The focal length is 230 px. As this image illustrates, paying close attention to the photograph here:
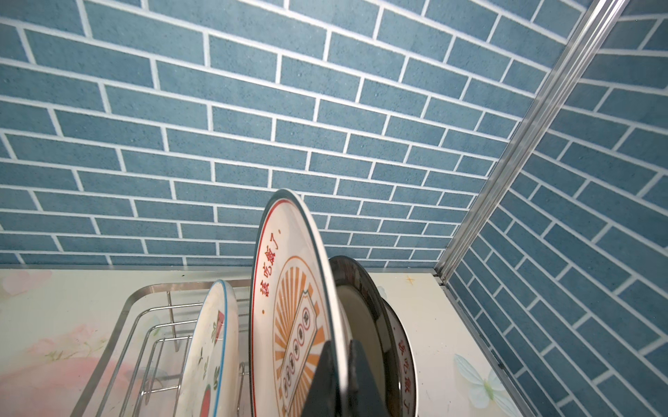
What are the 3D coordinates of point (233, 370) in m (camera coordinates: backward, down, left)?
(-0.170, 0.104, 0.077)

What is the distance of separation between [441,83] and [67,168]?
1.970ft

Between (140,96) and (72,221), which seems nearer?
(140,96)

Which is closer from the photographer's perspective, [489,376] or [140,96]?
[140,96]

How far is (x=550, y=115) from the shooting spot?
0.447 metres

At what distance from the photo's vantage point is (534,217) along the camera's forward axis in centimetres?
47.4

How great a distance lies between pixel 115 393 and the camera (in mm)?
300

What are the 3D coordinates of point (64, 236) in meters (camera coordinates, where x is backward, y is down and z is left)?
(-0.405, 0.028, 0.476)

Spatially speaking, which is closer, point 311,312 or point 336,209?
point 311,312

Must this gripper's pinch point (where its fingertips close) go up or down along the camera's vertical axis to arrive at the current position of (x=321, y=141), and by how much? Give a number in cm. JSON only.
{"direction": "up", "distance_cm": 17.6}

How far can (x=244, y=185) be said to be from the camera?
0.424 m

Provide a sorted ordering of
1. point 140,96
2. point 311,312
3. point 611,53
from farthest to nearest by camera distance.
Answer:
point 611,53 > point 140,96 > point 311,312

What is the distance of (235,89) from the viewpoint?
0.340m

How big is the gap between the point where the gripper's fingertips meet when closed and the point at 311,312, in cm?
3.7

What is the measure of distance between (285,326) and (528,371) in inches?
21.82

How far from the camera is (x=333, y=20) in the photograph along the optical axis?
0.321 m

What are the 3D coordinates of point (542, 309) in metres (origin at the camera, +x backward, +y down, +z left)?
(-0.451, 0.163, -0.389)

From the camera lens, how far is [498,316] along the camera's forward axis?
533 mm

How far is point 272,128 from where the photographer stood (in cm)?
38.0

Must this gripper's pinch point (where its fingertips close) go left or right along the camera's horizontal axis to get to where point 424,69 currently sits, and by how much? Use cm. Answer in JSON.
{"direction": "right", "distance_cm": 14.0}

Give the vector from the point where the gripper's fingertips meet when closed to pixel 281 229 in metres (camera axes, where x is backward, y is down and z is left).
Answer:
(-0.078, -0.042, 0.041)

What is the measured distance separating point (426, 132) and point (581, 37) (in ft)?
0.928

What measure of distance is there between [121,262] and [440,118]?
0.666m

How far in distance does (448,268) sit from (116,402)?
699 mm

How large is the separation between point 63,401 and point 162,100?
0.375 metres

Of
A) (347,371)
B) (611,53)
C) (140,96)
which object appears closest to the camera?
(347,371)

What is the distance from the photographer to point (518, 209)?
0.507 m
